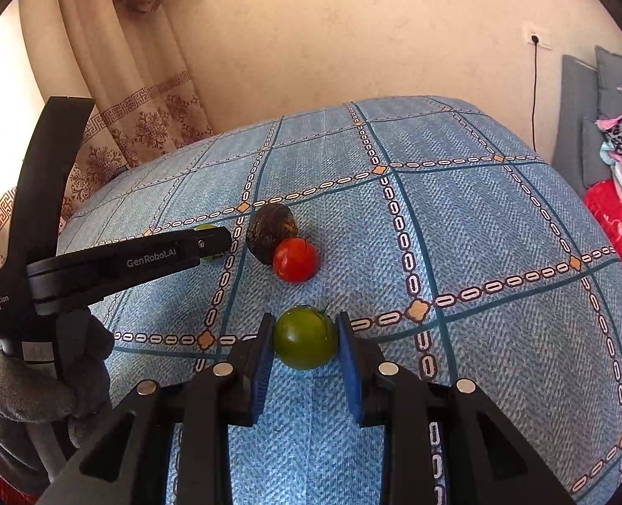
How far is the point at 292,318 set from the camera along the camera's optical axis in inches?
4.29

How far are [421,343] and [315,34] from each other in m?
1.051

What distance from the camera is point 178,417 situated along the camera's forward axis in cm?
6.1

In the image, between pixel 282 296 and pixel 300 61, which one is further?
pixel 300 61

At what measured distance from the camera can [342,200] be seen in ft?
0.662

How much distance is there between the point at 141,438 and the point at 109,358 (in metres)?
0.167

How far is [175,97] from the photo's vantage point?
2.728 feet

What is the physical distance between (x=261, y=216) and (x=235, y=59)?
1015 millimetres

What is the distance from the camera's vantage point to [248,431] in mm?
105

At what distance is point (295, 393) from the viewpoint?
11.4 cm

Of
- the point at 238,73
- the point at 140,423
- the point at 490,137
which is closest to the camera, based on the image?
the point at 140,423

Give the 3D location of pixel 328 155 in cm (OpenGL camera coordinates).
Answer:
(1.9, 10.1, -25.7)

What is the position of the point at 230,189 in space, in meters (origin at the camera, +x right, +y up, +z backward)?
(-0.085, 0.067, -0.261)

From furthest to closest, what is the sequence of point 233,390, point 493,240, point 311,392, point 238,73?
1. point 238,73
2. point 493,240
3. point 311,392
4. point 233,390

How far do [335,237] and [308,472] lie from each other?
0.144 metres

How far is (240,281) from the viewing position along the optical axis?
17.5cm

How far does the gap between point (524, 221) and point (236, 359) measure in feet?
0.653

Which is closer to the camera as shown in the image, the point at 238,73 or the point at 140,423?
the point at 140,423

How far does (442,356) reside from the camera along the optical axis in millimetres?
103

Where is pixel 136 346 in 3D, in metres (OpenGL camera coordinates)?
(-0.132, -0.071, -0.154)

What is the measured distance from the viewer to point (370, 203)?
189mm

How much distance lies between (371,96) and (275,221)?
97.6 centimetres

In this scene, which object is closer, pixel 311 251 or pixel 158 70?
pixel 311 251
